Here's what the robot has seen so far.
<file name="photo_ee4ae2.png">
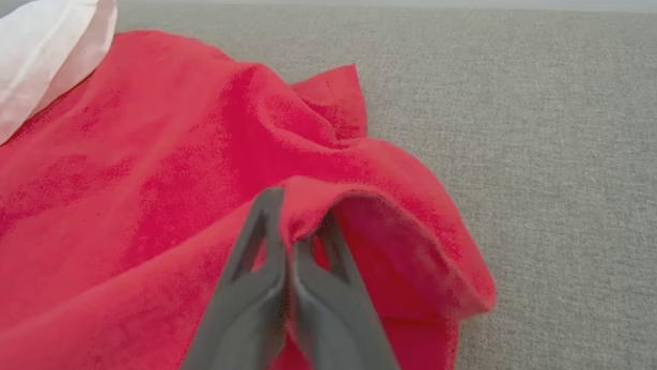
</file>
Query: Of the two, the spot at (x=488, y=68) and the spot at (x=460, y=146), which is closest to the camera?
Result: the spot at (x=460, y=146)
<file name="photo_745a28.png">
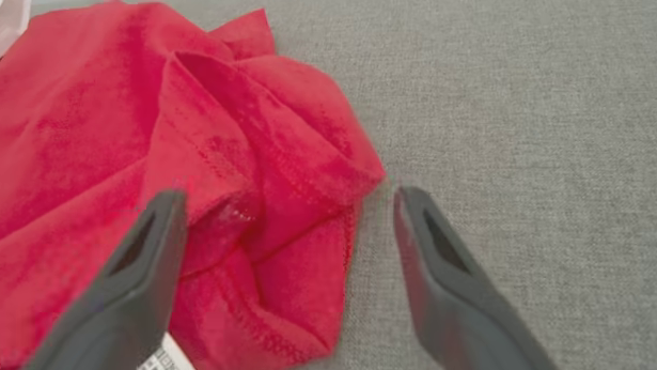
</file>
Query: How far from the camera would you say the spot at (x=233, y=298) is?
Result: approx. 0.137 m
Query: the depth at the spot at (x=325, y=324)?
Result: approx. 0.144 m
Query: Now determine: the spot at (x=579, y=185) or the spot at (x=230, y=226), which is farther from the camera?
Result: the spot at (x=579, y=185)
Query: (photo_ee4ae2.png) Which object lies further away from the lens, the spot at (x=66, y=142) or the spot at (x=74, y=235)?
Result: the spot at (x=66, y=142)
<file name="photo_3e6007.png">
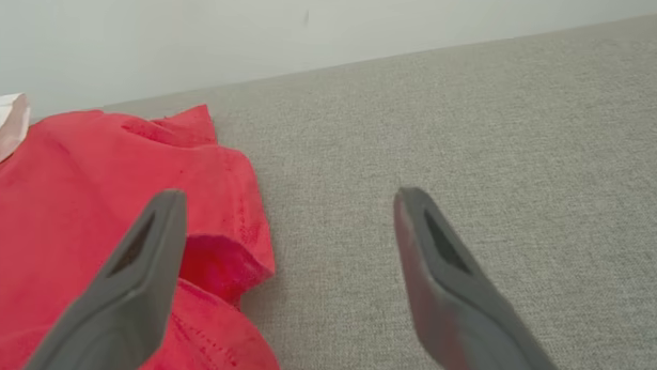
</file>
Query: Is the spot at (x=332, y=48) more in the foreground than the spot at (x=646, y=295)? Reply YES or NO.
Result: NO
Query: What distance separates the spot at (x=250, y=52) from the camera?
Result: approx. 0.586 m
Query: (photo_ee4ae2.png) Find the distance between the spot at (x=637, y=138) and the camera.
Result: approx. 0.227 m
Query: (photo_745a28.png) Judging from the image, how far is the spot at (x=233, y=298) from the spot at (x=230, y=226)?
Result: approx. 0.019 m
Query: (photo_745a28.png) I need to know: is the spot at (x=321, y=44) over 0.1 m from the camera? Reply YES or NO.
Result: YES
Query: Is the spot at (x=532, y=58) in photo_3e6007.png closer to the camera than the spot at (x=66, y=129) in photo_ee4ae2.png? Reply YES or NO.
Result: NO
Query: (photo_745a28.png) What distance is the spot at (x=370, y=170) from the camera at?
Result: approx. 0.155 m
